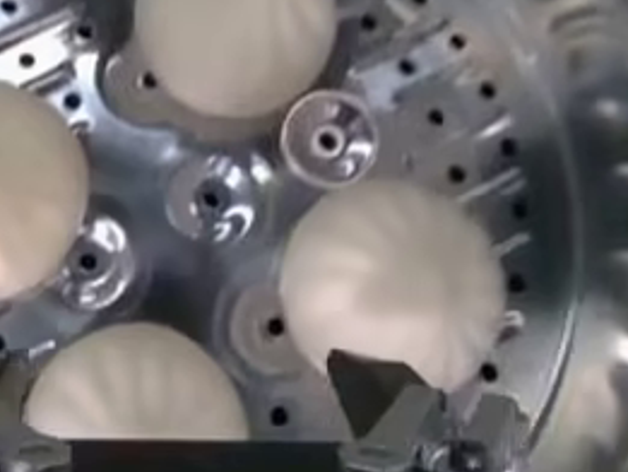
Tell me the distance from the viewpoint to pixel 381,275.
26.6cm

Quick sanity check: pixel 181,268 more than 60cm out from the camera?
No

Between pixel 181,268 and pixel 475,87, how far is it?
13.2cm

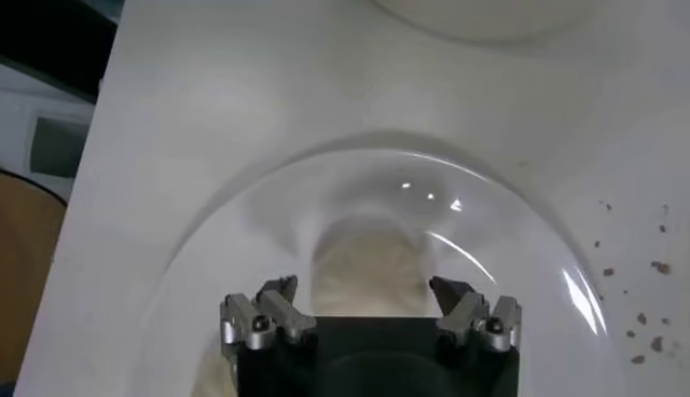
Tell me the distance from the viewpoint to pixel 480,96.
28.3cm

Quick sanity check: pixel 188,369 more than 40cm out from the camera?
No

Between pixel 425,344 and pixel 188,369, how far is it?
17.1cm

